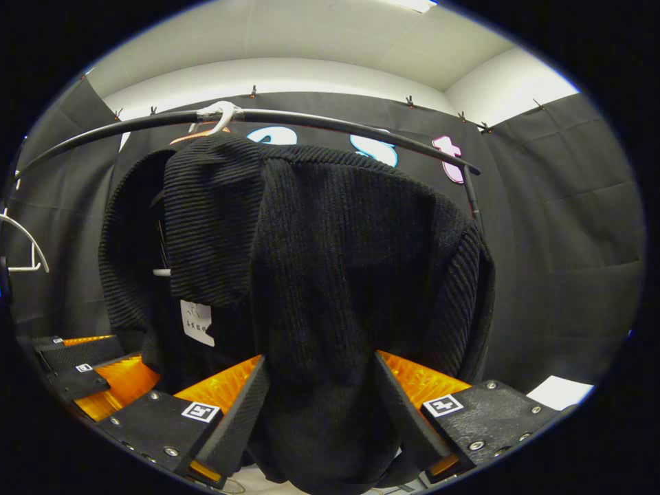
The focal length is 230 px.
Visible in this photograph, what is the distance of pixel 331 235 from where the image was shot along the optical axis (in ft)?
0.37

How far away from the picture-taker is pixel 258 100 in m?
0.79

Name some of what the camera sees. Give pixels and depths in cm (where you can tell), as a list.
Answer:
- black sweater (346, 275)
- rail (313, 122): 22.0 cm

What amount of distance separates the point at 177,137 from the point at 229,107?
0.86 meters

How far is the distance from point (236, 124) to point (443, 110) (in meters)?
1.24

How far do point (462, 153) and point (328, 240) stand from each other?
1.22m

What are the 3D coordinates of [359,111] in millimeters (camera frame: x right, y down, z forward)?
(153, -741, 859)

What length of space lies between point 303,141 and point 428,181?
552 mm

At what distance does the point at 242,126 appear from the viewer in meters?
0.75

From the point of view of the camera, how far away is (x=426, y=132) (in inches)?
35.55

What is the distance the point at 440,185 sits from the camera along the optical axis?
33.49 inches

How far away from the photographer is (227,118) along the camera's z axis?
16.6cm

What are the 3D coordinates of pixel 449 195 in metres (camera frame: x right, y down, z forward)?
(0.533, -0.262, 0.853)

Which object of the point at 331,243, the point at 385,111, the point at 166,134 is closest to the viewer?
the point at 331,243

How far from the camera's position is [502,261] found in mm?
872

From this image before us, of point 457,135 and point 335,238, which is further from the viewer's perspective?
point 457,135

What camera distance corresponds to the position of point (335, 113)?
833 mm

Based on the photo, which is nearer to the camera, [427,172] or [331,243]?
[331,243]
